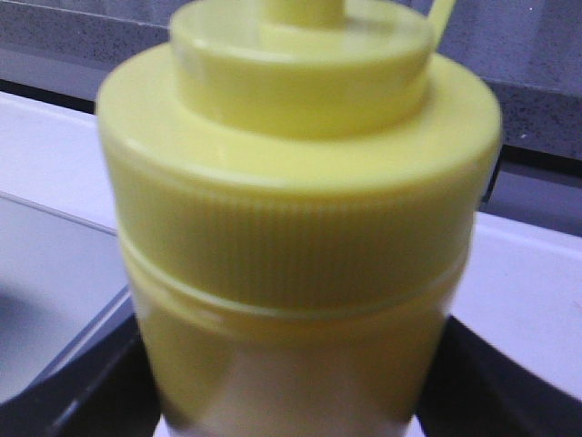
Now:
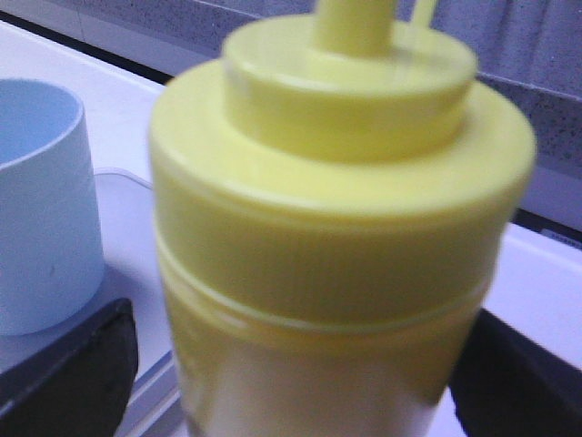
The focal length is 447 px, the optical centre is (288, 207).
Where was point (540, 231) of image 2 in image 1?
hidden
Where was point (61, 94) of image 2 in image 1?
out of view
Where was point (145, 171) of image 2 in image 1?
[25, 190]
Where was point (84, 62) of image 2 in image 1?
out of view
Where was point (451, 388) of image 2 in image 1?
on the gripper
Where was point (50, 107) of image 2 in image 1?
out of view
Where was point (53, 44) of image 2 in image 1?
out of view
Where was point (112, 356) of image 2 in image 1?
on the gripper
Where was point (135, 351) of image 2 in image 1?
on the gripper
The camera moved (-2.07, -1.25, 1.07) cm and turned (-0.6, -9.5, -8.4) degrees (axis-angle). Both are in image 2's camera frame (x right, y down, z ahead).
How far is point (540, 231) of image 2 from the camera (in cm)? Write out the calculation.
Match in image 1: hidden, so can't triangulate
Depth ≈ 31.9 cm
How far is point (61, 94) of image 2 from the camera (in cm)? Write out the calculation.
Match in image 1: out of view, so can't triangulate
Depth ≈ 17.9 cm
